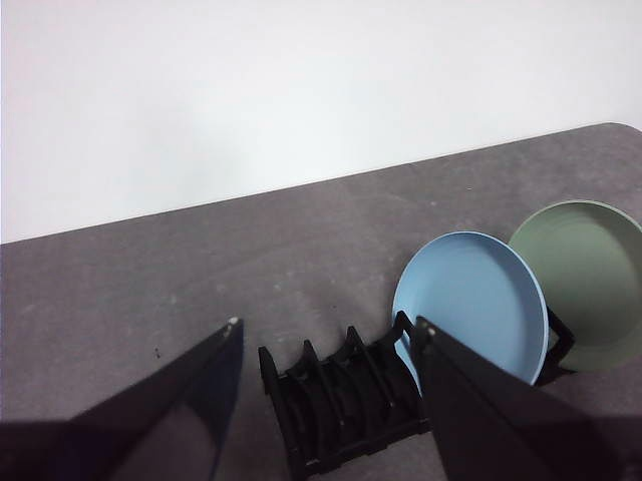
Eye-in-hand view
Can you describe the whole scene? A dark grey-brown table stands against a plain white background. On its right side, a light blue plate and a greyish-green plate are propped up in a black slotted rack. Blurry dark gripper fingers reach in from the bottom of the view, and the left part of the table is mostly empty.
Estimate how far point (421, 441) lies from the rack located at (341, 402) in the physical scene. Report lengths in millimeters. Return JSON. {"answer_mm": 98}
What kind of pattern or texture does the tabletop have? Faintly mottled, mostly plain
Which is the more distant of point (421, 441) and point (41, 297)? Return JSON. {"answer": "point (41, 297)"}
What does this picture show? A robot gripper's dark fingers reach over a dark table where two plates stand in a black rack.
